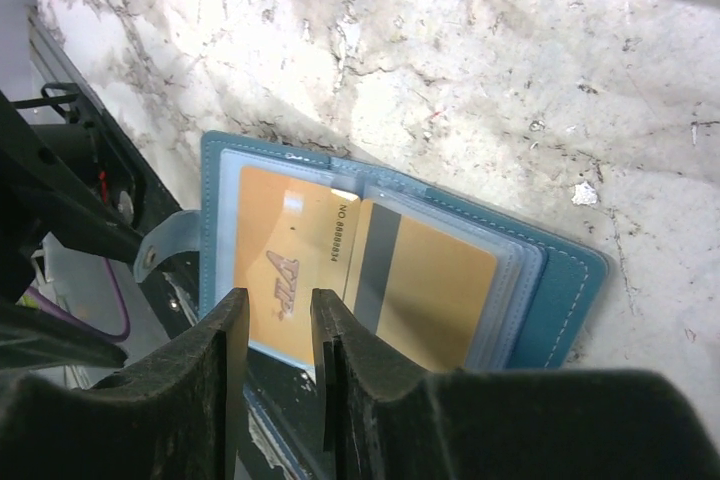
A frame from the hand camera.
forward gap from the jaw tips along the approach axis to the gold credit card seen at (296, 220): 4.0 centimetres
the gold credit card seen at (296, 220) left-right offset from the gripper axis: 0.5 centimetres right
